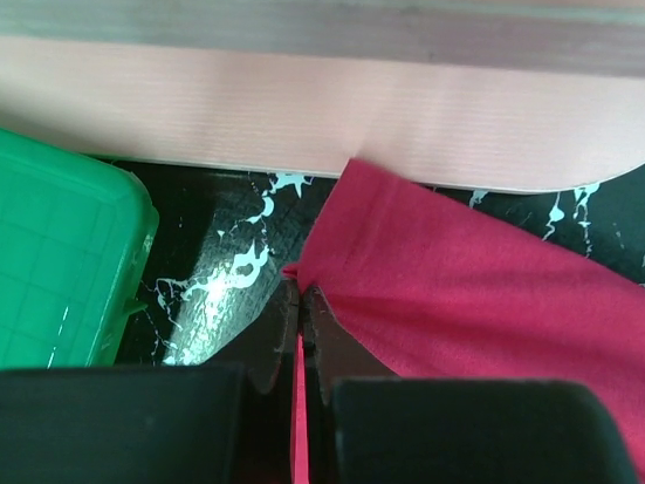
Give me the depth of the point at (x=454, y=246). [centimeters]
About 22.1 centimeters.

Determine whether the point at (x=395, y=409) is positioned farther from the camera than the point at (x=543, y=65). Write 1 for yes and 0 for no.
0

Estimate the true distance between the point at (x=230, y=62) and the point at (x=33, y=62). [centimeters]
Best guess: 9.5 centimeters.

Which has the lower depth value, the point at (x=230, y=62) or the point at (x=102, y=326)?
Looks like the point at (x=102, y=326).

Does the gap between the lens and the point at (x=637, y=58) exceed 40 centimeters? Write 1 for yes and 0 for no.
0

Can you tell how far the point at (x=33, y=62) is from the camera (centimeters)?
The depth is 21.1 centimeters.

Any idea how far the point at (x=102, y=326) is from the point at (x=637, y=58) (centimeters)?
Estimated: 25.6 centimeters.

